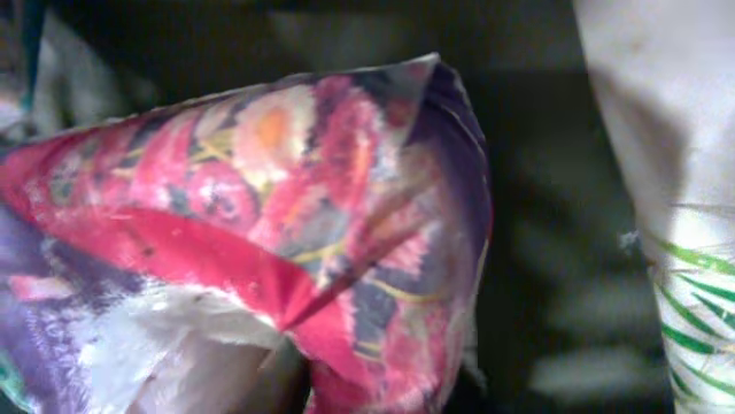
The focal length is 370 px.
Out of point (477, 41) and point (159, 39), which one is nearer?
point (477, 41)

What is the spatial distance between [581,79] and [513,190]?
0.03 meters

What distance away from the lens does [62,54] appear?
122mm

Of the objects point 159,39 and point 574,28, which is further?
point 159,39

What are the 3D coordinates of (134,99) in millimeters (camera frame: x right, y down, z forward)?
(-76, -35, 119)

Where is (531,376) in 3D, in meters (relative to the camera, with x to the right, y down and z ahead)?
(0.047, 0.049, 0.108)

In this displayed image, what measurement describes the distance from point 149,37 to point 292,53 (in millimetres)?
47

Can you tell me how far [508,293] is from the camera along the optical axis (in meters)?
0.10

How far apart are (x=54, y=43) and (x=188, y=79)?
0.05 meters

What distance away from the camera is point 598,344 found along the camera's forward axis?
0.10 metres

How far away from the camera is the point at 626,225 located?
8.9 centimetres

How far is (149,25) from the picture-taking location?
4.30 inches

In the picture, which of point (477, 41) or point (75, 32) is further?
point (75, 32)

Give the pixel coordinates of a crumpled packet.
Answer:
(287, 219)

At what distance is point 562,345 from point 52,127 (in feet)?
0.60

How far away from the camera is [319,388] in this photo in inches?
3.00

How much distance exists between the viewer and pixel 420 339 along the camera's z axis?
73 mm

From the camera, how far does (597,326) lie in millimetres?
98
